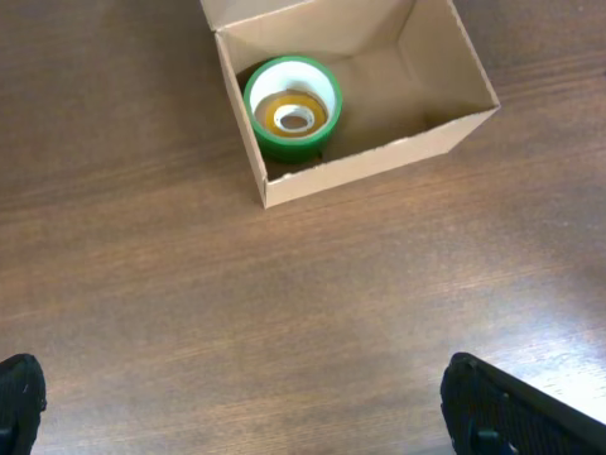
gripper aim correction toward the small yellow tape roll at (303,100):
Right: 2.2 inches, up: 0.3 inches.
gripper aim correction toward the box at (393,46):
Right: 6.1 inches, up: 2.2 inches.
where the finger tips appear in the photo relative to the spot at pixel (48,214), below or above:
Below.
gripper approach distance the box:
16.1 inches.
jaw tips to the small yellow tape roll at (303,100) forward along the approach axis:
14.0 inches.
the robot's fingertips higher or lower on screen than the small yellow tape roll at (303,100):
Lower.
